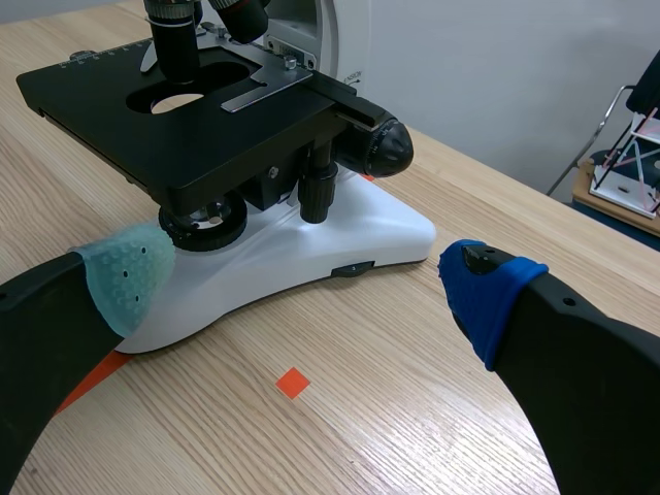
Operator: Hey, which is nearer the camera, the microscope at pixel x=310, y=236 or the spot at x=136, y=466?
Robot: The spot at x=136, y=466
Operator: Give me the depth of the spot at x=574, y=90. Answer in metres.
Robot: 1.164 metres
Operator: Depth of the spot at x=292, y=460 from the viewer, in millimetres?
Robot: 275 millimetres
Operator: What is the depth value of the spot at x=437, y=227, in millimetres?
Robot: 454 millimetres
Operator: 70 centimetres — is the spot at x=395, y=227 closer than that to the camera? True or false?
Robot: True
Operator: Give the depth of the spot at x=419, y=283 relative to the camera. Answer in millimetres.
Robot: 395 millimetres
